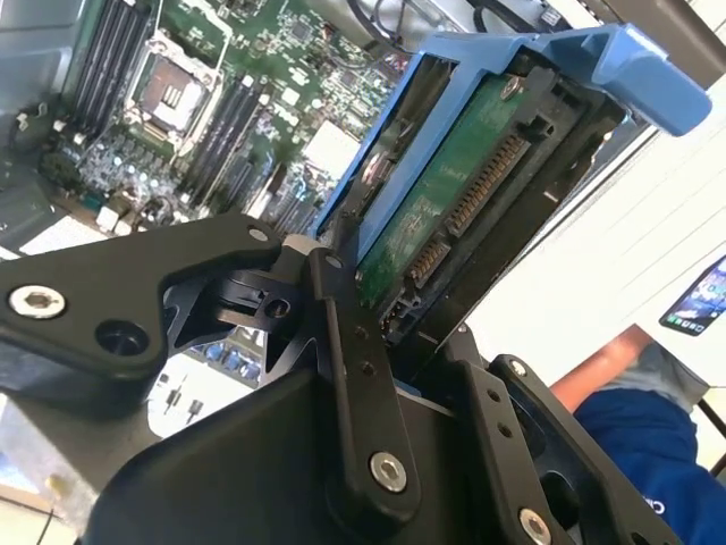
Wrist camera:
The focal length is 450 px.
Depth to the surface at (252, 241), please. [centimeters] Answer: The surface at (252, 241) sits about 10.4 centimeters away.
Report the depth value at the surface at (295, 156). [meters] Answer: Approximately 0.468 meters.
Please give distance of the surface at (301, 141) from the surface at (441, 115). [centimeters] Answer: That's roughly 36.0 centimeters.
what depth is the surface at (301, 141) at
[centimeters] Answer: Approximately 46.1 centimeters.
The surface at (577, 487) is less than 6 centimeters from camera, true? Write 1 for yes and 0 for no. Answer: 0
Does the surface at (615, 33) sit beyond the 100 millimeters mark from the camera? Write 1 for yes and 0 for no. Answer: 0
